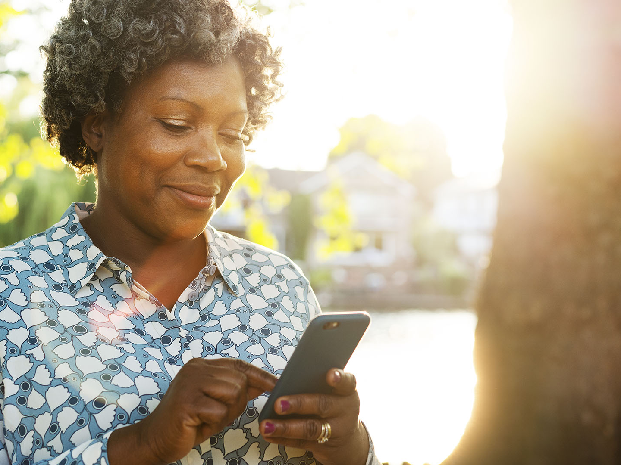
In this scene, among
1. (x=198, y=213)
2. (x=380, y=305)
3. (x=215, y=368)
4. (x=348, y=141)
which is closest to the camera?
(x=215, y=368)

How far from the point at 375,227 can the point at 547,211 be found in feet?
134

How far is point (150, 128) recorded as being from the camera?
1707mm

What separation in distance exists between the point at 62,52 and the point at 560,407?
148 inches

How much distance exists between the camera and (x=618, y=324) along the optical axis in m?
4.27

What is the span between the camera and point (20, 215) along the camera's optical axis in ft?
71.2

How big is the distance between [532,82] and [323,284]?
101 feet

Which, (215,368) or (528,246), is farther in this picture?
(528,246)

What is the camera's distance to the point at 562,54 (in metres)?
4.27

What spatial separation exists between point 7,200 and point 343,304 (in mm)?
26370

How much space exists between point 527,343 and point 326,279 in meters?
31.2

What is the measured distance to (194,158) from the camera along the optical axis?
1706 mm

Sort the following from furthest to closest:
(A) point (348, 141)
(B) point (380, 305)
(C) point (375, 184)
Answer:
1. (C) point (375, 184)
2. (B) point (380, 305)
3. (A) point (348, 141)

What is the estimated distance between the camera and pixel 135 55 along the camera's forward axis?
171 centimetres

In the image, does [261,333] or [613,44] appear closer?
[261,333]

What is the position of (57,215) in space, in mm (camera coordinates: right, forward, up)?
(-8126, 20659, 548)

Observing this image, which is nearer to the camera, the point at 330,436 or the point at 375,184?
the point at 330,436

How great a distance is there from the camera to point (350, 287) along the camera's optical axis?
36754 millimetres

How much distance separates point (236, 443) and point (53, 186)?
70.7 feet

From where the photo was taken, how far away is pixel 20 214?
2168 centimetres

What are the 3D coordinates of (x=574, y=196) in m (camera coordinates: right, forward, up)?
(1.67, 4.25, 0.23)

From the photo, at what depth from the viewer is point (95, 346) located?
1.55 meters

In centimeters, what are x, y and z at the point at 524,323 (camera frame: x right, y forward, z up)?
(141, 440, -61)
